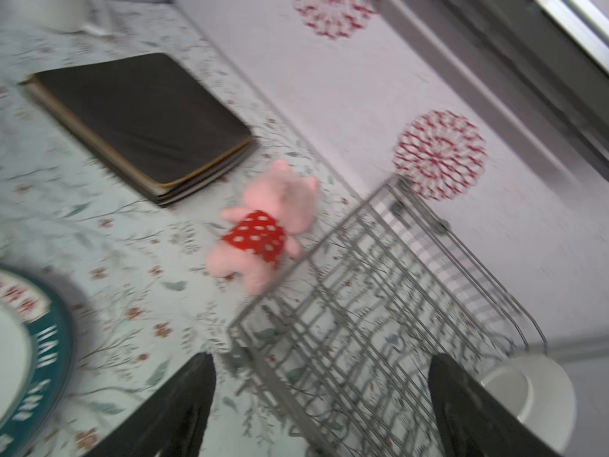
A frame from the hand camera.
viewer distance to the point at (x=525, y=79):
29.9 centimetres.
far object the point at (x=458, y=408) vs the point at (x=32, y=179):
The point at (x=32, y=179).
closer one (the point at (x=216, y=226), the point at (x=190, y=308)):
The point at (x=190, y=308).
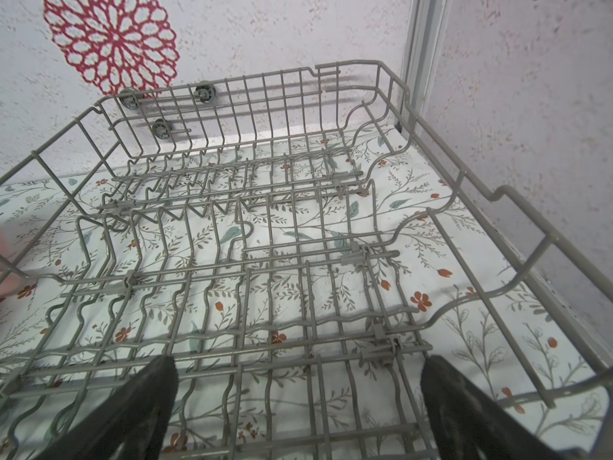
viewer distance to the point at (x=488, y=361):
19.0 centimetres.
far object the point at (x=208, y=324) vs the point at (x=367, y=74):
The point at (x=367, y=74).
closer one (the point at (x=339, y=334), the point at (x=316, y=54)):
The point at (x=339, y=334).
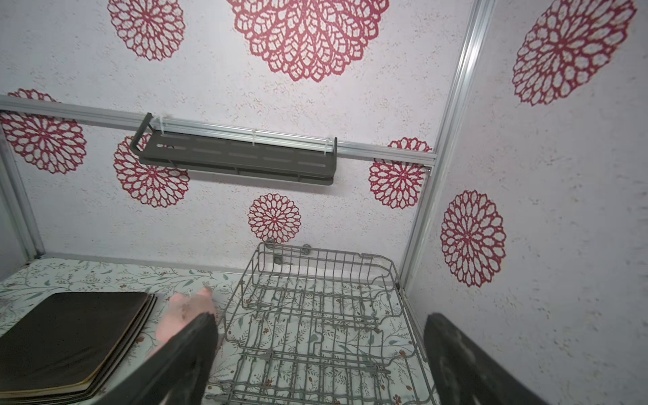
viewer distance to the point at (x=323, y=111):
60.3 centimetres.
far object the point at (x=584, y=165) vs the point at (x=205, y=194):
The point at (x=205, y=194).
closer one (the point at (x=69, y=378), the point at (x=326, y=188)):
The point at (x=69, y=378).
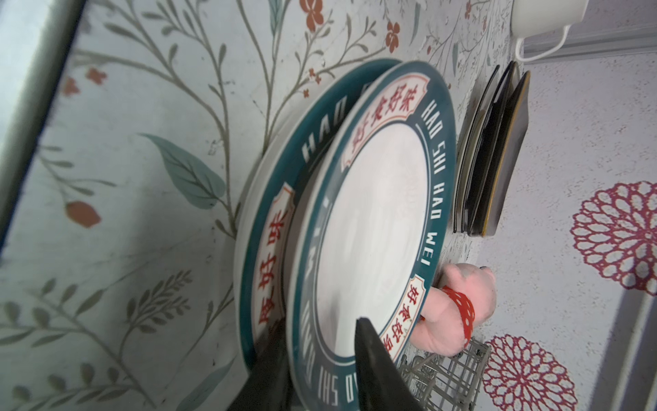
viewer distance to the point at (x=419, y=231):
19.6 centimetres.
far object the point at (x=596, y=316) vs the point at (x=60, y=51):
The point at (x=596, y=316).
